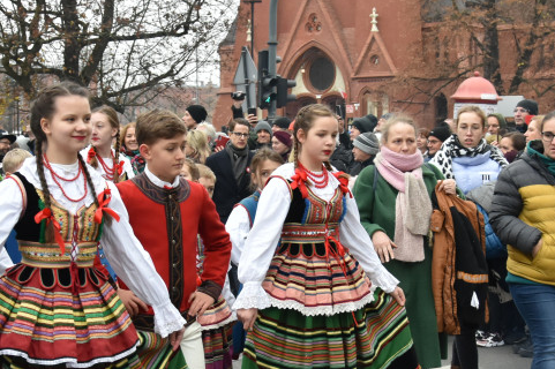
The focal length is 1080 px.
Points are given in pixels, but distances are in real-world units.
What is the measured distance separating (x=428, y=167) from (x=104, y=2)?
16.5m

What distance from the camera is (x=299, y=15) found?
47.6 metres

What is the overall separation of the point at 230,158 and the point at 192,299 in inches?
207

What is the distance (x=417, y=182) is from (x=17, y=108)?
16.4 m

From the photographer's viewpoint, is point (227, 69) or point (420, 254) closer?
point (420, 254)

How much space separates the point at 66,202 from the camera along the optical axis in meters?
4.53

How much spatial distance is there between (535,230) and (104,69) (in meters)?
17.7

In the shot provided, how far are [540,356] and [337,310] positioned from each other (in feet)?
5.83

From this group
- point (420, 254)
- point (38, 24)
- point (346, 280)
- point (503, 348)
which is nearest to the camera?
point (346, 280)

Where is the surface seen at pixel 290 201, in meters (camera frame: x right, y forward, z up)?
(0.07, 5.56, -0.09)

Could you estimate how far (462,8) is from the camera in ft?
131

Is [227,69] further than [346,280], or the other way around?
[227,69]

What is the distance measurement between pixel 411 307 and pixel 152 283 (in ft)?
8.22

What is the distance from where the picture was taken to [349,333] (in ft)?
18.6

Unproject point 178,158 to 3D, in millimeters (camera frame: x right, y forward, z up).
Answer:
(-496, 5400, 128)

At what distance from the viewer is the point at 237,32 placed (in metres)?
50.4

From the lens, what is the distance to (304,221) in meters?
5.67

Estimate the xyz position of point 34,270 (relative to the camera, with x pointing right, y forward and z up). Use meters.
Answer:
(-1.00, 4.44, -0.36)

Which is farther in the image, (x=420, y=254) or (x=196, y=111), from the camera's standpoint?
(x=196, y=111)

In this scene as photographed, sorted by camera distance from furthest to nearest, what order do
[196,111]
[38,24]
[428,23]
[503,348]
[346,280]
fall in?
[428,23] > [38,24] > [196,111] > [503,348] > [346,280]

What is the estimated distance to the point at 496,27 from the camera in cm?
3663

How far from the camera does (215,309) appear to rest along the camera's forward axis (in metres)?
6.12

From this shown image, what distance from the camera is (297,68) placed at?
48289mm
